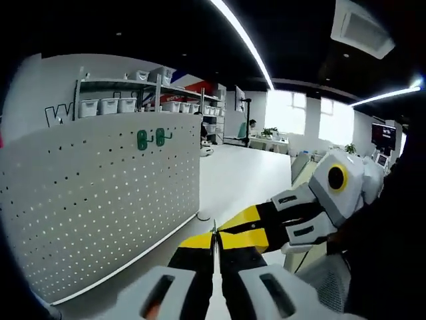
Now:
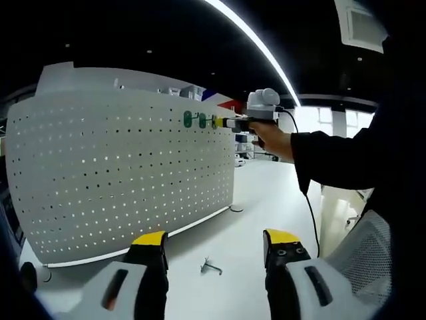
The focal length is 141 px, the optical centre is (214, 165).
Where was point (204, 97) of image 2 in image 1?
[173, 78]
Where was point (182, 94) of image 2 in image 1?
[149, 78]
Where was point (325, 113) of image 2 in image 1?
[299, 98]
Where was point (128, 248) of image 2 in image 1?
[109, 274]
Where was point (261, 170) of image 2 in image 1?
[229, 160]
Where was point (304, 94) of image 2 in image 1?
[279, 78]
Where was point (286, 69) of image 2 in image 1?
[264, 55]
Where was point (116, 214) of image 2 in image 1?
[90, 252]
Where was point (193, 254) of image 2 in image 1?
hidden
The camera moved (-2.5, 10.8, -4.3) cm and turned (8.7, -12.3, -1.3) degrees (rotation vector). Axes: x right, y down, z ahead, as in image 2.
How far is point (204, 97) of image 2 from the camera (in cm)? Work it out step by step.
Match in image 1: (173, 78)
Lens distortion: too large to triangulate
Depth by eye ≈ 369.2 cm
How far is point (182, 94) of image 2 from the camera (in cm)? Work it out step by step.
Match in image 1: (149, 78)
Lens distortion: too large to triangulate
Depth by eye ≈ 266.3 cm
